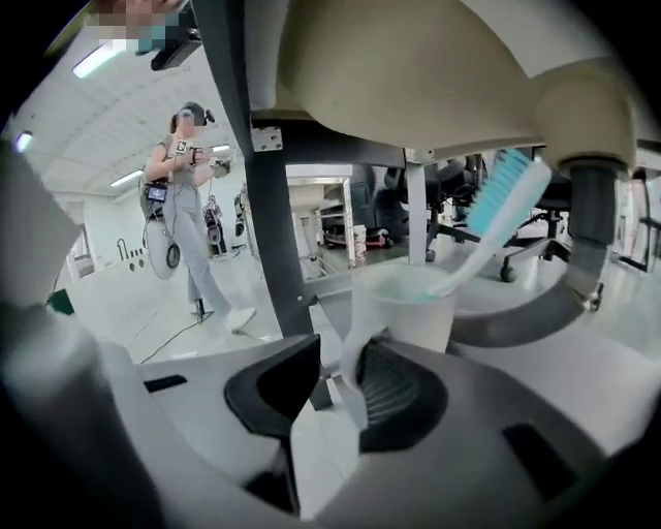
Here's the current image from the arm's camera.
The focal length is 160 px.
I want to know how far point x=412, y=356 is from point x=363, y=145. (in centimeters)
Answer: Around 33.7 cm.
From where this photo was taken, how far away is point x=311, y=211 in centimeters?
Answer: Around 89.4 cm.
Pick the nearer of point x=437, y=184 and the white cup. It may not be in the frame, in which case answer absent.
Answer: The white cup.
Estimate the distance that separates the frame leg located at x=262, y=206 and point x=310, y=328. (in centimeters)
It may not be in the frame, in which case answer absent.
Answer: Around 25.1 cm.
